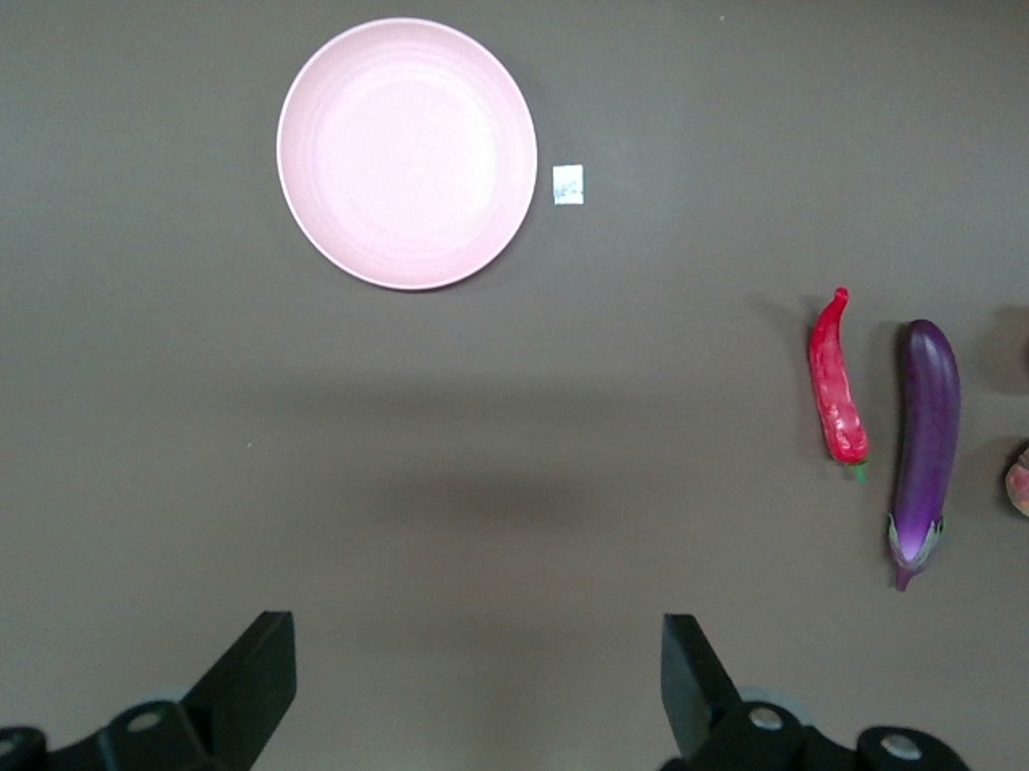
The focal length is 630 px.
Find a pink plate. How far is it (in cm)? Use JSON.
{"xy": [409, 137], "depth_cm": 49.2}
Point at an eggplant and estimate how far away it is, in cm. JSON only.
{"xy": [926, 357], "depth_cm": 51.8}
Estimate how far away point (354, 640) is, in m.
0.57
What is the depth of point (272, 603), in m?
0.56
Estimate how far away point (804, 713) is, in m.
0.60
